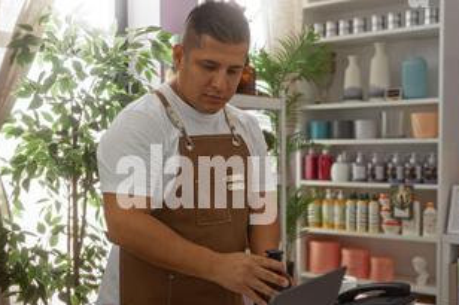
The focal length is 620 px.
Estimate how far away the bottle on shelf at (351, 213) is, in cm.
386.7
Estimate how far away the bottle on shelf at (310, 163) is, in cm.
405.5
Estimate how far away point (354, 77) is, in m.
3.881
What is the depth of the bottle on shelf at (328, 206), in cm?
397.5
